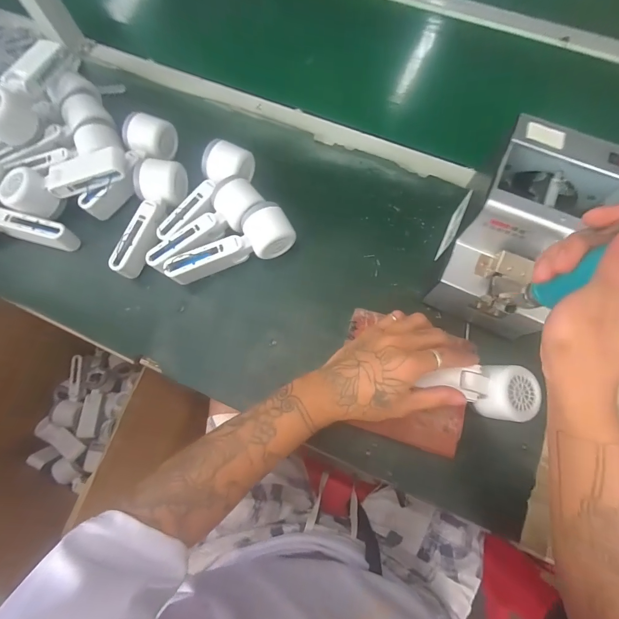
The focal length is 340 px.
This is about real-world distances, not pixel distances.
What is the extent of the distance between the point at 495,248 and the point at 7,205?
594 millimetres

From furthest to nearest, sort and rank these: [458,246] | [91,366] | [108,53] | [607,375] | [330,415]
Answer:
[91,366], [108,53], [458,246], [330,415], [607,375]

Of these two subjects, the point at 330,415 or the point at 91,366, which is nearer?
the point at 330,415

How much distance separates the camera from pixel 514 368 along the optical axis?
0.354m

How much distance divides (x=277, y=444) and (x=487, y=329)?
291 mm

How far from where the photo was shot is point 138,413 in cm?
52.3

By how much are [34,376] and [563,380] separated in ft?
3.388

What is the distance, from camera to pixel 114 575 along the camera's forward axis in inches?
9.67

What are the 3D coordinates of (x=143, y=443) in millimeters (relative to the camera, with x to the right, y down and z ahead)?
(-266, 214, 537)

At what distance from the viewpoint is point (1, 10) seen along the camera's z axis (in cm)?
63.0

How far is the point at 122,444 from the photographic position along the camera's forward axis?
508mm

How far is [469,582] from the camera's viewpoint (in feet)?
1.601

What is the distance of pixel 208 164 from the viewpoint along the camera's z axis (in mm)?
451

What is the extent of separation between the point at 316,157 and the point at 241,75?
1624 mm

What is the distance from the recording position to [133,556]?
0.850 feet

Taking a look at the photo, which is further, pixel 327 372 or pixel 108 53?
pixel 108 53

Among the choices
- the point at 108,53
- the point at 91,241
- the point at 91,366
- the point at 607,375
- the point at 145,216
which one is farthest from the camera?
the point at 91,366

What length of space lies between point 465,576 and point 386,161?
61.7 cm

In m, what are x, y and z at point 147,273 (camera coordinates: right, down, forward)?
(-0.222, -0.049, 0.459)

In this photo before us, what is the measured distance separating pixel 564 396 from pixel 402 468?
197mm

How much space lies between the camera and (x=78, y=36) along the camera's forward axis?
572 millimetres

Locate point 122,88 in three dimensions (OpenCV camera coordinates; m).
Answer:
(-0.305, -0.361, 0.548)

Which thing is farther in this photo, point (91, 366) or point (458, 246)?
point (91, 366)
